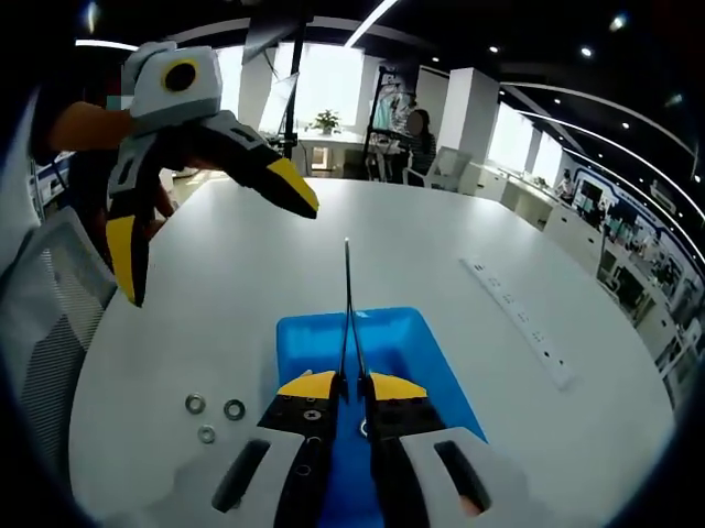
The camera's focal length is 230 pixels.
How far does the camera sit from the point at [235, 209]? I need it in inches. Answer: roughly 17.2in
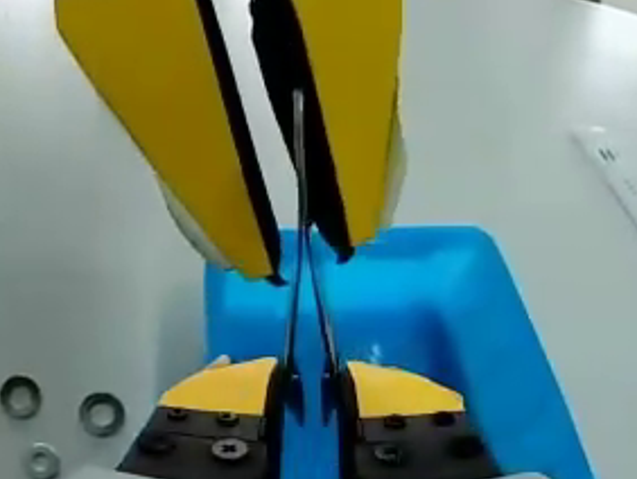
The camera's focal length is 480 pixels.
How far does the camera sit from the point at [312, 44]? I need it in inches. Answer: roughly 2.5in
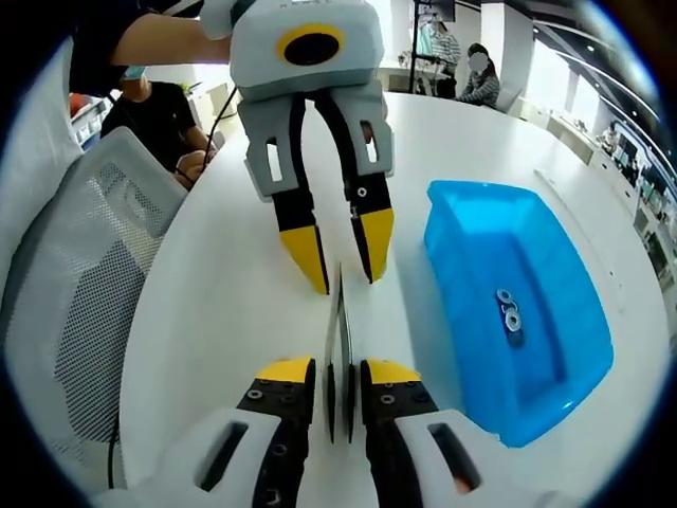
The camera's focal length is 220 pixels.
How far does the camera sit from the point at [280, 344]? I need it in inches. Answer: roughly 5.1in
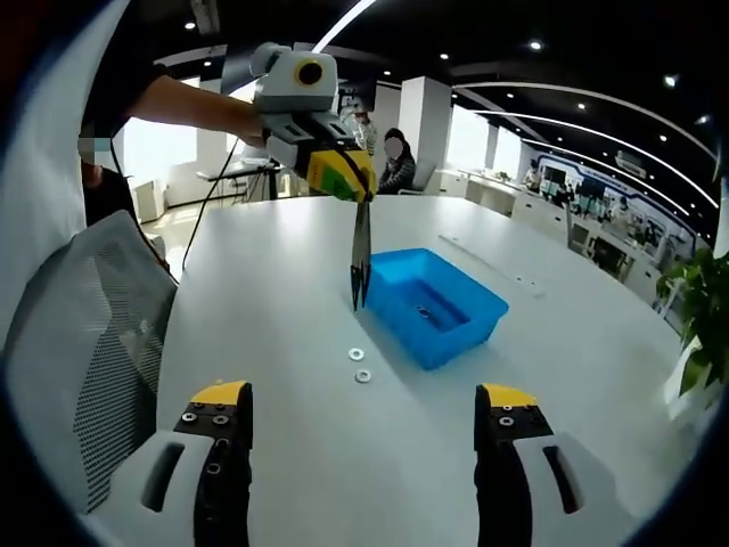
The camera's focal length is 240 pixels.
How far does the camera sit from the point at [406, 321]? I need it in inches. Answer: roughly 9.6in
